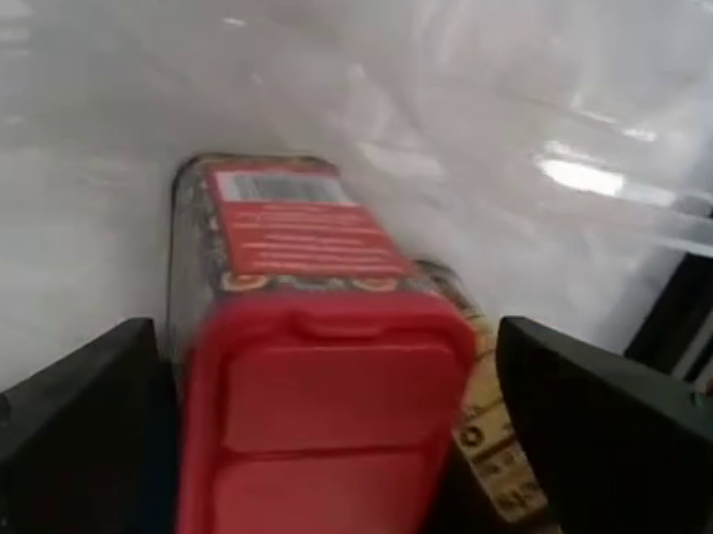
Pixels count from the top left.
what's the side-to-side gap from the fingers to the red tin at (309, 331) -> Left: 0.005 metres
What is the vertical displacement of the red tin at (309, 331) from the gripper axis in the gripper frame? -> Up: 0.012 metres
